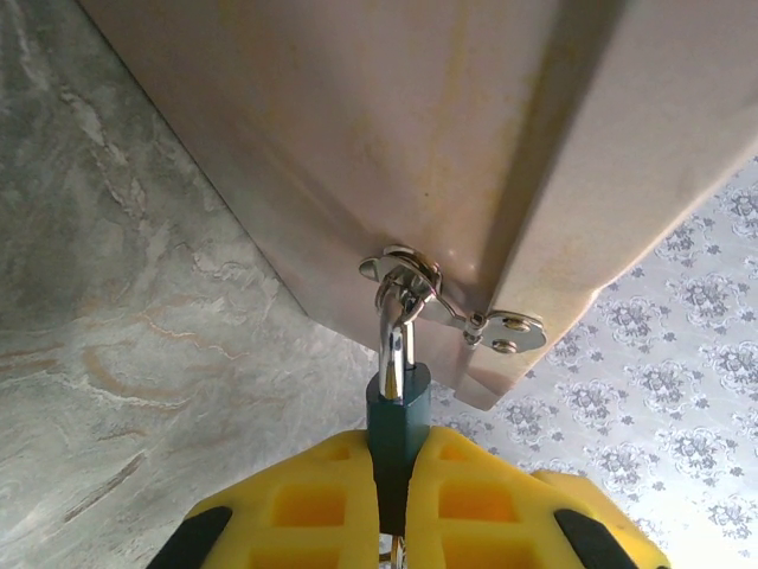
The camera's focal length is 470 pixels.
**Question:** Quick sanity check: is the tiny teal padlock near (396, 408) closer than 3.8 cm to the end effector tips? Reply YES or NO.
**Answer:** YES

